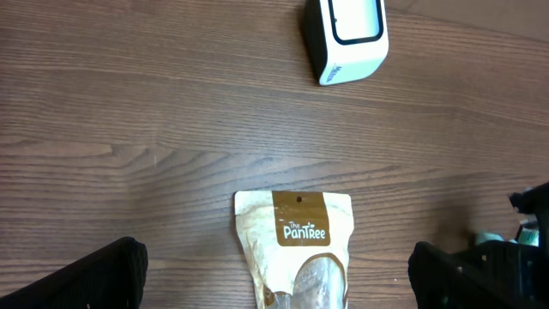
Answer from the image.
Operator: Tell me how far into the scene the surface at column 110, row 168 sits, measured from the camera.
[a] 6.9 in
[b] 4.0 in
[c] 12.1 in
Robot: c
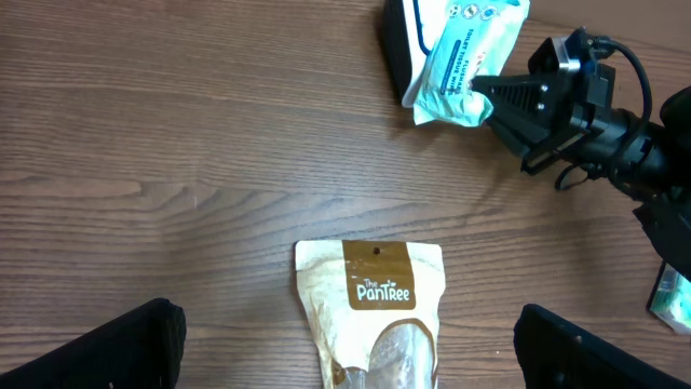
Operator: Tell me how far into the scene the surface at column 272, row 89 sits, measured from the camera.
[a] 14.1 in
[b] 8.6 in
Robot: a
